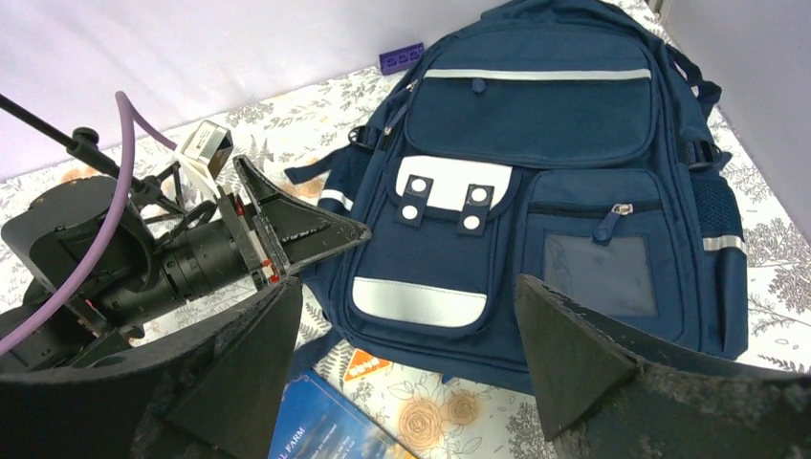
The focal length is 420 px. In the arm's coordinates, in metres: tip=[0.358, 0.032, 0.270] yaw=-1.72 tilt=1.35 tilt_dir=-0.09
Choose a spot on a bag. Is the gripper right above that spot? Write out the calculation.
Bag: pixel (531, 163)
Going straight down, the gripper lands at: (470, 368)
Error right in the picture ≈ 0.069 m
Error up in the picture ≈ 0.189 m
Picture right, in the arm's axes = (cos(yaw), sin(yaw)) = (cos(-1.72), sin(-1.72)) = (-0.149, -0.989)
Picture up, in the arm's axes = (-sin(yaw), cos(yaw)) = (0.989, -0.149)
Move = error right × picture right + error up × picture up = 0.069 × (-0.149, -0.989) + 0.189 × (0.989, -0.149) = (0.177, -0.096) m
New position = tip + move = (0.358, 0.032) + (0.177, -0.096) = (0.535, -0.064) m
Length of the move = √(0.177² + (-0.096)²) = 0.201 m
Lined up (within 0.02 m)? 0.201 ≥ 0.02, so no
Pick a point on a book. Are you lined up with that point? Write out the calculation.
Book: pixel (325, 429)
Going straight down, the gripper lands at: (470, 368)
Error right in the picture ≈ -0.145 m
Error up in the picture ≈ -0.040 m
Picture right, in the arm's axes = (cos(yaw), sin(yaw)) = (cos(-1.72), sin(-1.72)) = (-0.149, -0.989)
Picture up, in the arm's axes = (-sin(yaw), cos(yaw)) = (0.989, -0.149)
Move = error right × picture right + error up × picture up = -0.145 × (-0.149, -0.989) + (-0.040) × (0.989, -0.149) = (-0.018, 0.149) m
New position = tip + move = (0.358, 0.032) + (-0.018, 0.149) = (0.340, 0.181) m
Length of the move = √((-0.018)² + 0.149²) = 0.150 m
Lined up (within 0.02 m)? 0.150 ≥ 0.02, so no
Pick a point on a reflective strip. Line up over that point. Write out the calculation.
Reflective strip: pixel (719, 243)
Going straight down, the gripper lands at: (470, 368)
Error right in the picture ≈ 0.197 m
Error up in the picture ≈ 0.085 m
Picture right, in the arm's axes = (cos(yaw), sin(yaw)) = (cos(-1.72), sin(-1.72)) = (-0.149, -0.989)
Picture up, in the arm's axes = (-sin(yaw), cos(yaw)) = (0.989, -0.149)
Move = error right × picture right + error up × picture up = 0.197 × (-0.149, -0.989) + 0.085 × (0.989, -0.149) = (0.055, -0.207) m
New position = tip + move = (0.358, 0.032) + (0.055, -0.207) = (0.413, -0.175) m
Length of the move = √(0.055² + (-0.207)²) = 0.214 m
Already lined up (within 0.02 m)? 0.214 ≥ 0.02, so no
